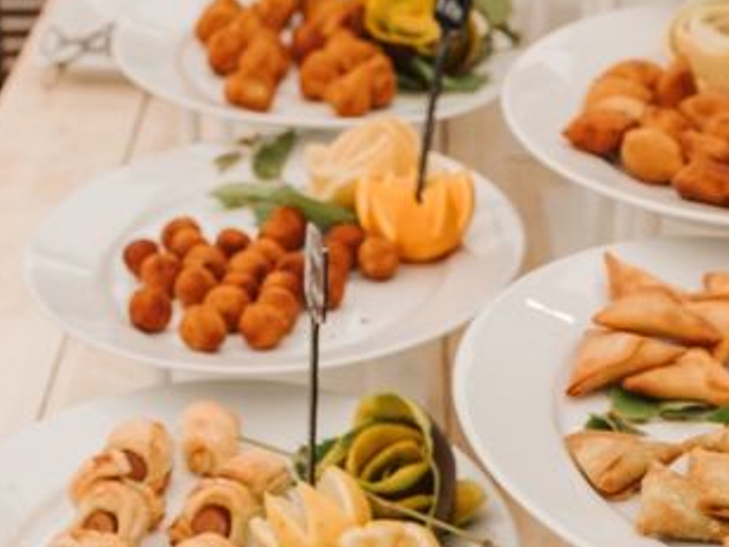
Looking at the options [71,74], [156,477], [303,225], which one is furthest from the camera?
[71,74]

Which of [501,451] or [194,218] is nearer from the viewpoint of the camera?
[501,451]

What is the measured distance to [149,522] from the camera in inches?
50.0

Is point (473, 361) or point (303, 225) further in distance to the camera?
point (303, 225)

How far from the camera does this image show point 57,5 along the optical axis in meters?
2.53

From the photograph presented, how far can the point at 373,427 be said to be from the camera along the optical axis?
1.26 metres

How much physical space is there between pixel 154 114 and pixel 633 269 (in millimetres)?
1133

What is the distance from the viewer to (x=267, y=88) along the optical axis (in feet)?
5.73

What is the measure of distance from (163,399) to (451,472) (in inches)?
10.8

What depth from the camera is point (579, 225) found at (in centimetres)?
202

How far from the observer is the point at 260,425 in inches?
54.3

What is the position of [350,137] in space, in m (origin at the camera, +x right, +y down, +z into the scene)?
(-0.01, -0.12, 1.62)

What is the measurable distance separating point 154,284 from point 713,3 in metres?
0.56

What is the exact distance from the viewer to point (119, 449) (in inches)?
51.3

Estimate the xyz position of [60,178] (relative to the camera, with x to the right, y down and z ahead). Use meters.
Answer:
(-0.34, -0.11, 2.15)

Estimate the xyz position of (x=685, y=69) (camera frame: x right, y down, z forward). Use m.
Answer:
(0.26, -0.17, 1.56)

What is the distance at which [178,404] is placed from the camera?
1407 mm

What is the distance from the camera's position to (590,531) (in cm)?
103

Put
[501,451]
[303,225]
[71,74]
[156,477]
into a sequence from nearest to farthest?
[501,451] → [156,477] → [303,225] → [71,74]

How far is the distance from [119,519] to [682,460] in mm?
369

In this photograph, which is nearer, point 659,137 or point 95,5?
point 659,137

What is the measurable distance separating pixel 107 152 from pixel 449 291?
84cm

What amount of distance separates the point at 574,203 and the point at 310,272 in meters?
0.91
